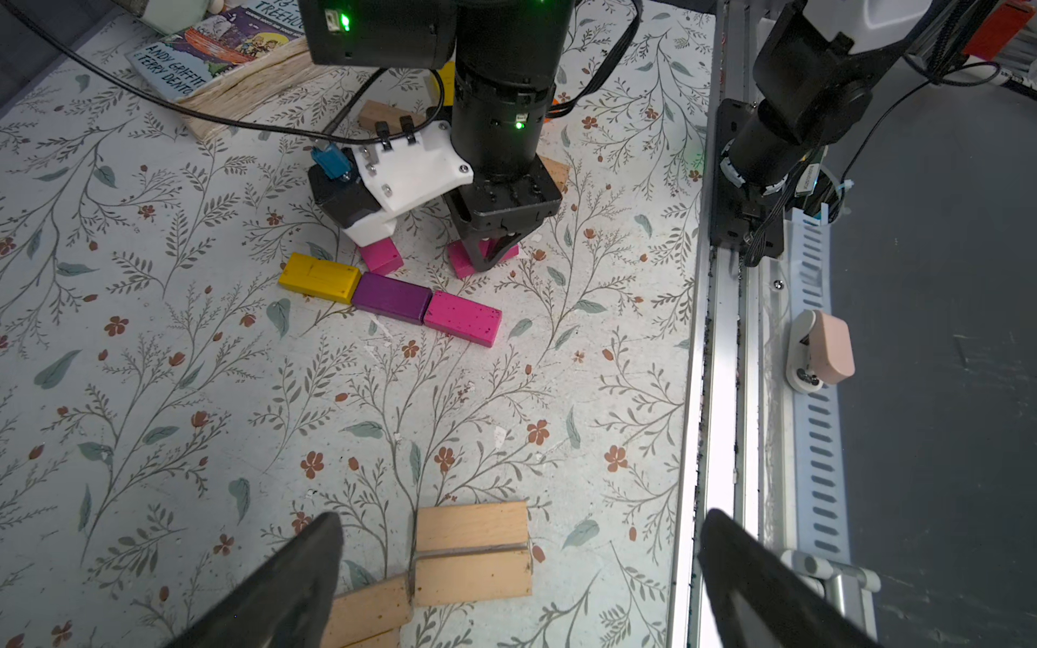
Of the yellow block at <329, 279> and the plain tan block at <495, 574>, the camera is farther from the yellow block.
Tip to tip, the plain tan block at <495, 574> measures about 7.5 centimeters.
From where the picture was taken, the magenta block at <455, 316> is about 30.0 centimeters away.
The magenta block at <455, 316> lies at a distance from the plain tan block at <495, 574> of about 17.5 centimeters.
